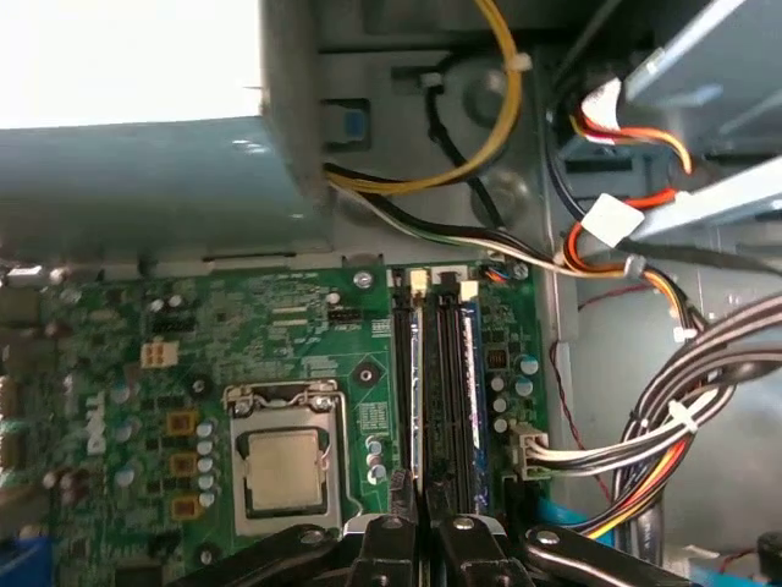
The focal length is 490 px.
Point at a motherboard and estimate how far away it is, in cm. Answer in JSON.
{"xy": [226, 409], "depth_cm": 21.3}
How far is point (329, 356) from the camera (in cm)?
22.0
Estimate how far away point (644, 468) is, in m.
0.174
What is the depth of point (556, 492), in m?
0.229
